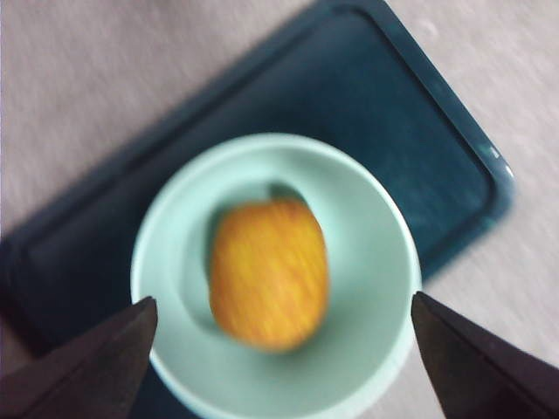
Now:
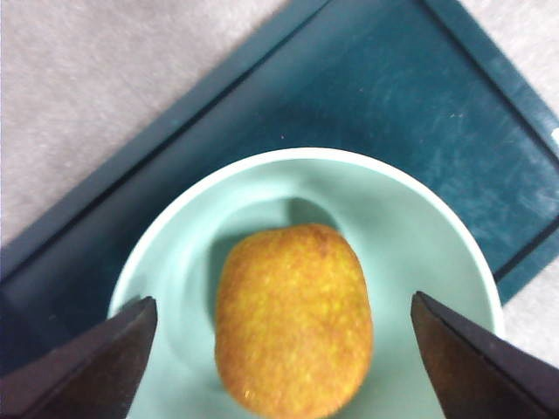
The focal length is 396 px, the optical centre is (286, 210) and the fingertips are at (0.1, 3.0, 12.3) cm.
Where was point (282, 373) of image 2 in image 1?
[260, 307]
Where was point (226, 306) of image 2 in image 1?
[219, 258]
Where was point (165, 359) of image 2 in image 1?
[169, 300]
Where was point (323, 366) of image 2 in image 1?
[292, 304]
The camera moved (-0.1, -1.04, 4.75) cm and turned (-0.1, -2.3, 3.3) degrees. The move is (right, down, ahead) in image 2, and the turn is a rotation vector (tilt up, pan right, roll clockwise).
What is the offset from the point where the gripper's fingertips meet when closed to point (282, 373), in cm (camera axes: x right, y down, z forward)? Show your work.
Match in image 1: (260, 307)
Lens distortion: small
Without the rotation = (260, 307) rotated by (0.1, 2.3, -3.3) degrees = (282, 307)
Disparity in y = 307 - 373 = -66 px
Pixels from centre = 307 - 210 = 97 px
Depth = (focal length * move down - pixels from centre * move ahead) / disparity = (396 * (-1.04) - 97 * 4.75) / (-66) = (-411.84 - 460.75) / (-66) = -872.59 / (-66) = 13.2 cm
Right of the camera = (x - centre x) * depth / focal length = (282 - 286) * 13.2 / 396 = -0.1 cm
Down from the camera = (y - centre y) * depth / focal length = (373 - 210) * 13.2 / 396 = 5.4 cm
Offset = (right, down, depth) - fingertips = (-0.1, 5.4, 13.2) - (0.1, 3.0, 12.3) = (-0.2, 2.4, 0.9) cm
Between the fingers? no
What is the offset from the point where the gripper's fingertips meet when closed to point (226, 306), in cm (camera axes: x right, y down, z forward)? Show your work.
Match in image 1: (219, 258)
Lens distortion: small
Without the rotation = (219, 258) rotated by (0.1, 2.3, -3.3) degrees = (238, 260)
Disparity in y = 260 - 306 = -46 px
Pixels from centre = 260 - 210 = 50 px
Depth = (focal length * move down - pixels from centre * move ahead) / disparity = (396 * (-1.04) - 50 * 4.75) / (-46) = (-411.84 - 237.5) / (-46) = -649.34 / (-46) = 14.1 cm
Right of the camera = (x - centre x) * depth / focal length = (226 - 286) * 14.1 / 396 = -2.1 cm
Down from the camera = (y - centre y) * depth / focal length = (306 - 210) * 14.1 / 396 = 3.4 cm
Offset = (right, down, depth) - fingertips = (-2.1, 3.4, 14.1) - (0.1, 3.0, 12.3) = (-2.2, 0.4, 1.8) cm
Between the fingers? no
